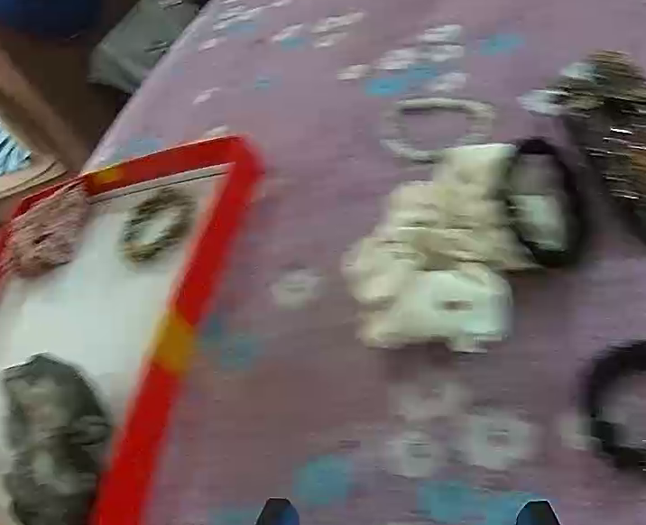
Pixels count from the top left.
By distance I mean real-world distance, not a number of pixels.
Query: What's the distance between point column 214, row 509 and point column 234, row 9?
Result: 531mm
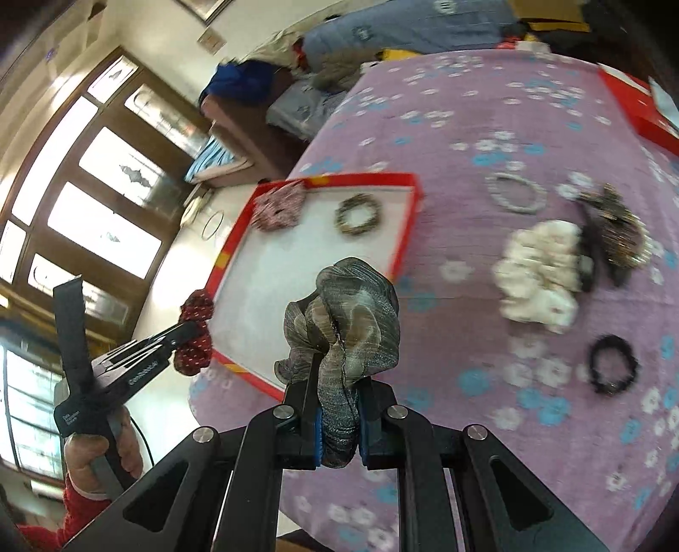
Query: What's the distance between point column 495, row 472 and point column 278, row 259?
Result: 321mm
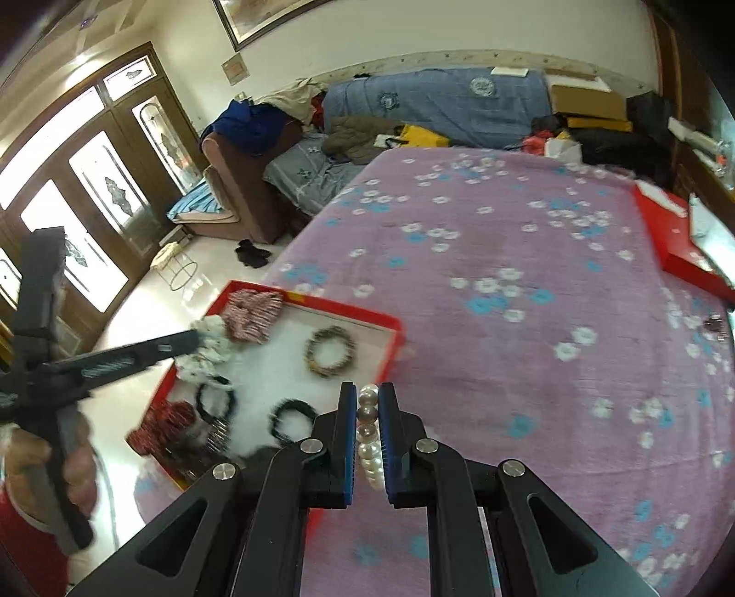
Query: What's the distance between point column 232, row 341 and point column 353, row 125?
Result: 1630mm
